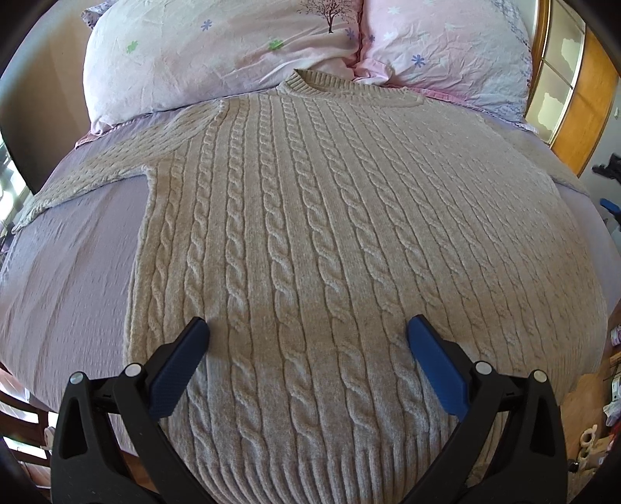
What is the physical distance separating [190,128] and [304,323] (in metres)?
0.260

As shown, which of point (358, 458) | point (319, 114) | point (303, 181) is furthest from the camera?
point (319, 114)

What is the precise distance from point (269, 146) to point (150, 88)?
27.0 centimetres

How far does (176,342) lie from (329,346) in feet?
0.229

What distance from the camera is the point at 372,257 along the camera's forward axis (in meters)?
0.136

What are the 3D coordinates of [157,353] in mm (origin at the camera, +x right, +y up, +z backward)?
(-60, -39, -74)

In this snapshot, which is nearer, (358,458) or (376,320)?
(358,458)

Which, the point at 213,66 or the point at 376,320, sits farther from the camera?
the point at 213,66

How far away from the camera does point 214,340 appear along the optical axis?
0.109m

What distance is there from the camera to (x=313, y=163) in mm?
185

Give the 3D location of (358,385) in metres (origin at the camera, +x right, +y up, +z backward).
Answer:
(0.023, -0.060, -0.097)

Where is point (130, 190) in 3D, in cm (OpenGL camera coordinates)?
(-17.7, 6.4, -18.2)

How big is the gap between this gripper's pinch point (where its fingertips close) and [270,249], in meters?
0.045

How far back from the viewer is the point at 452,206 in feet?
0.523

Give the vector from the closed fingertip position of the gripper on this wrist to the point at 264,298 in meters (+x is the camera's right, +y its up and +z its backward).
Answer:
(-0.023, 0.012, 0.009)

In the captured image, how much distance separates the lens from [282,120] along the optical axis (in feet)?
0.758

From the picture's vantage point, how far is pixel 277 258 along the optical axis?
0.443 feet

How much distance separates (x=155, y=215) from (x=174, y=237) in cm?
3.1

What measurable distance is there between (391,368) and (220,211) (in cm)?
14.3

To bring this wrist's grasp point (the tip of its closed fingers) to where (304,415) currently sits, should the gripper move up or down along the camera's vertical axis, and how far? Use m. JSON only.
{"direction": "down", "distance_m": 0.038}

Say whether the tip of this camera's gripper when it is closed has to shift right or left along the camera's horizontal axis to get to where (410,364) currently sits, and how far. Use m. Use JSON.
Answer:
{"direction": "right", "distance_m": 0.050}

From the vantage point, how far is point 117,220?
15.9cm

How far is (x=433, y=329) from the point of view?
0.092 meters

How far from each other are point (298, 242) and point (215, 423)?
11.0 cm

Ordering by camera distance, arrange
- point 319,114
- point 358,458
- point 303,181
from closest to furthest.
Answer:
point 358,458 → point 303,181 → point 319,114

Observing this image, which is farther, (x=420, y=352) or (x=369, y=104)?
(x=369, y=104)

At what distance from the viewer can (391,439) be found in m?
0.081
